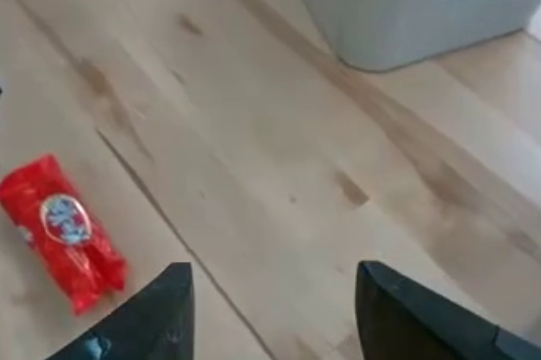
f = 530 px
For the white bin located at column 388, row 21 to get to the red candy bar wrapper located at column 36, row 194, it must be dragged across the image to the left.
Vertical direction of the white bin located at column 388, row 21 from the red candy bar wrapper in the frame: up
